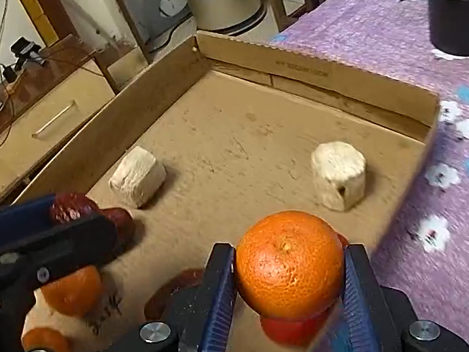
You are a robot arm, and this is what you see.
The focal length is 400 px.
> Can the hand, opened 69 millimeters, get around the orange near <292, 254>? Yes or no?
yes
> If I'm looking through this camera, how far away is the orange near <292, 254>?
107 millimeters
